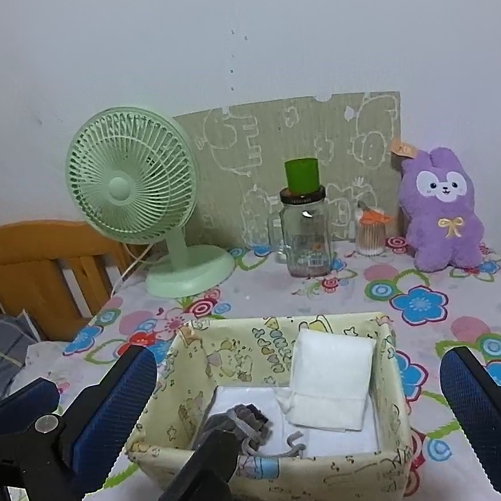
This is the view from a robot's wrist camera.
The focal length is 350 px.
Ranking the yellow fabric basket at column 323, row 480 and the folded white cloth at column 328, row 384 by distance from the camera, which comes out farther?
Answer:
The folded white cloth
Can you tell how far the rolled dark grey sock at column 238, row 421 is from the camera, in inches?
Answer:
10.8 in
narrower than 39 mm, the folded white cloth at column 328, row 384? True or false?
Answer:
False
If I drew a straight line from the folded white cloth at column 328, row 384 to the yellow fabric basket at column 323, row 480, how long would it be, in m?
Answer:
0.105 m
